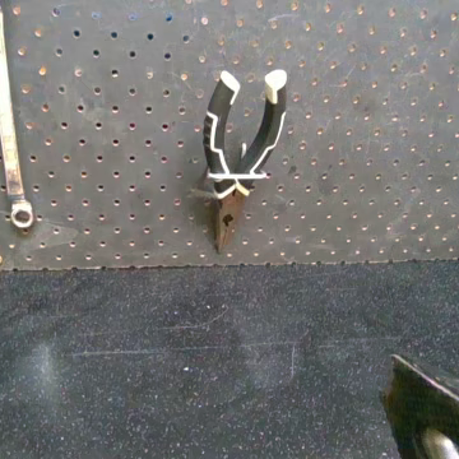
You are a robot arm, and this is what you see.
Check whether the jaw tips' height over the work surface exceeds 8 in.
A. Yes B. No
B
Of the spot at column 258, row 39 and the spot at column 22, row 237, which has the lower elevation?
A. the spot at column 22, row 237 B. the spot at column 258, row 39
A
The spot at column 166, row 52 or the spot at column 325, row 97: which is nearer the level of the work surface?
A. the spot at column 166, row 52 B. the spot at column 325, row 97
B
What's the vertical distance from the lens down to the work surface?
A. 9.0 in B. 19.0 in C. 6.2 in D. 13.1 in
A
